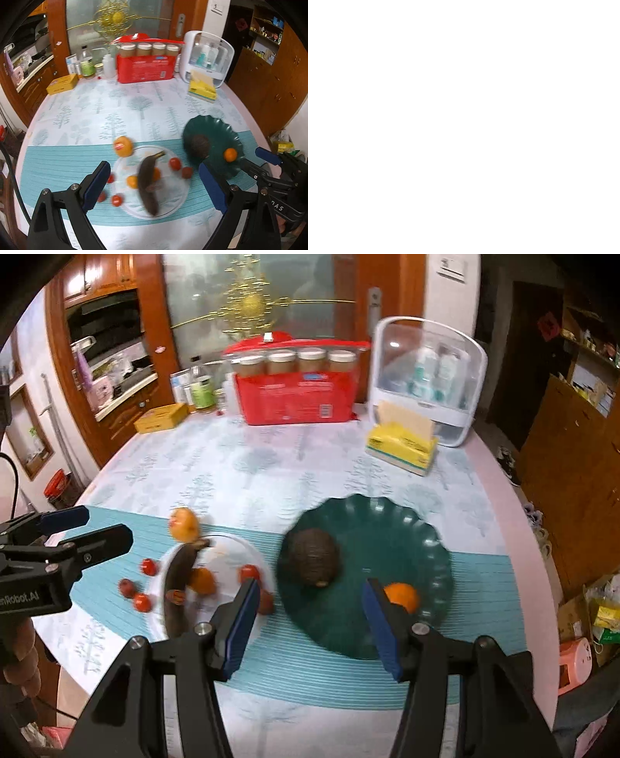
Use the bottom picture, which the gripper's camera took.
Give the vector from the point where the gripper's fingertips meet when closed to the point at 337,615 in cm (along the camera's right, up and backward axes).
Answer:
(3.2, -7.8, -14.2)

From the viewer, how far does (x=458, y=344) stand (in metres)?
0.368

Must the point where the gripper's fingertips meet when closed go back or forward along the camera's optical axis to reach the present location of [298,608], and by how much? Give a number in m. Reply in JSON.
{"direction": "forward", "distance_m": 0.138}

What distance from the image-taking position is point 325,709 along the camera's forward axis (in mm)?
204

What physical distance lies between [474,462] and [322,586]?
48.7 centimetres

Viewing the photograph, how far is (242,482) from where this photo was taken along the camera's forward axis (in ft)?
1.421

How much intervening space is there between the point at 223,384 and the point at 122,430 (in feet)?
3.922

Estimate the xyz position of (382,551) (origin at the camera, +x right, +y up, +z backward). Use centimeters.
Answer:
(10.1, -4.4, -32.5)

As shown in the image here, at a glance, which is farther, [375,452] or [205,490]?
[375,452]

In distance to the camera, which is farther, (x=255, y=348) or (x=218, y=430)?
(x=218, y=430)

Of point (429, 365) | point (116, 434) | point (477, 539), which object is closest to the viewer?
point (477, 539)

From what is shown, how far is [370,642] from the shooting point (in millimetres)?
238

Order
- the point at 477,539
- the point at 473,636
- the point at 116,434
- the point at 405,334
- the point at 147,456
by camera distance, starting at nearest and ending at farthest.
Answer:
the point at 473,636 → the point at 477,539 → the point at 405,334 → the point at 147,456 → the point at 116,434

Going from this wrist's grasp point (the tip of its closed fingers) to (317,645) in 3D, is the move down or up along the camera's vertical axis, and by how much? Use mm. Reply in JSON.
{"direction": "down", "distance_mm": 99}

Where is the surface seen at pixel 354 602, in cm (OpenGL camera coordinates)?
(5.4, -10.3, -28.1)

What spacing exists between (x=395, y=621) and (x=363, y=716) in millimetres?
216

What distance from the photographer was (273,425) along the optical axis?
56.9cm

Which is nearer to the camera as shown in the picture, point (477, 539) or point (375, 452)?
point (477, 539)

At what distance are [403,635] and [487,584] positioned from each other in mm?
327

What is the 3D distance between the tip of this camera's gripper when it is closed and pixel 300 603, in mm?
159

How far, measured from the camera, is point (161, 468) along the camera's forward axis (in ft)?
1.577

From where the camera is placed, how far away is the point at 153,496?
0.422 m

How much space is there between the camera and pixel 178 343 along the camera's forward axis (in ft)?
1.801

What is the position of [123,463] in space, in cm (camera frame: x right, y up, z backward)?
(-55.5, 17.1, -52.2)

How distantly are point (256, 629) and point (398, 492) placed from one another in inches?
12.88

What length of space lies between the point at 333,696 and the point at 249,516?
0.294 m

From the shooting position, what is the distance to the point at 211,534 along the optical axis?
360 millimetres
